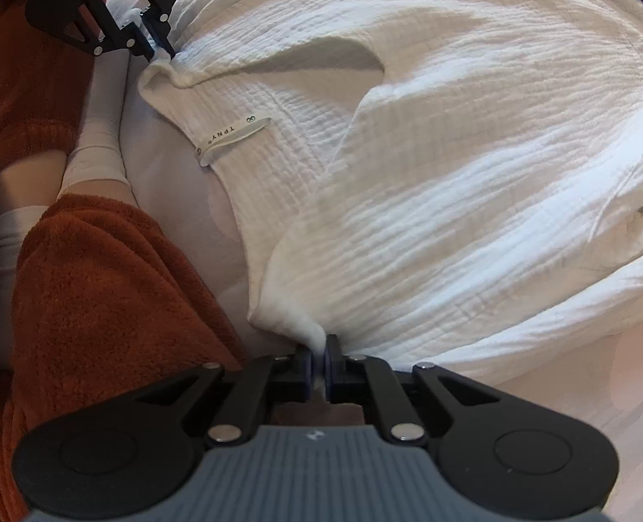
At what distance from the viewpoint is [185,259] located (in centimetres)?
18.5

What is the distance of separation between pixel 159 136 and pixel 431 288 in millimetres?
215

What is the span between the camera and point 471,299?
144mm

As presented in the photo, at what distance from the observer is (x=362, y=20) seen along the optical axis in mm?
168

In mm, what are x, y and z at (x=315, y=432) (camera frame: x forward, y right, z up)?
(57, -1, -35)

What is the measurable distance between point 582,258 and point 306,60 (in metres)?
0.21

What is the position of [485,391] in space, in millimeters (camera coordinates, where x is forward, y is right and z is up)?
(71, 44, -35)

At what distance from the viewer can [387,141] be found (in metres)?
0.16

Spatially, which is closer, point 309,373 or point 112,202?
point 309,373

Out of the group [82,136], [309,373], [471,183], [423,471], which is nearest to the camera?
[423,471]

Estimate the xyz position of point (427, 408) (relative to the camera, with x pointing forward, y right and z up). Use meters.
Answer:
(0.075, 0.029, -0.040)

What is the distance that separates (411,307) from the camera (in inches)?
6.00

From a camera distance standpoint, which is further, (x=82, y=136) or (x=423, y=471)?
(x=82, y=136)

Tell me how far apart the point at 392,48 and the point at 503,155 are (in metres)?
0.10

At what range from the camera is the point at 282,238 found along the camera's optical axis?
0.17 meters

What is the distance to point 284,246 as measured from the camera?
0.17 meters

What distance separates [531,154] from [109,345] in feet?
0.78

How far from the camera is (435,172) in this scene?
158 millimetres

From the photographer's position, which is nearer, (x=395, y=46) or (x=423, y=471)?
(x=423, y=471)

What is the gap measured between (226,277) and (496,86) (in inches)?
8.22

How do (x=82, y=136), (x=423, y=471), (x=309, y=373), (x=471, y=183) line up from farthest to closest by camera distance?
(x=82, y=136)
(x=471, y=183)
(x=309, y=373)
(x=423, y=471)

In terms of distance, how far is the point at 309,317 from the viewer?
15.1cm

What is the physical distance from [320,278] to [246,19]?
213mm
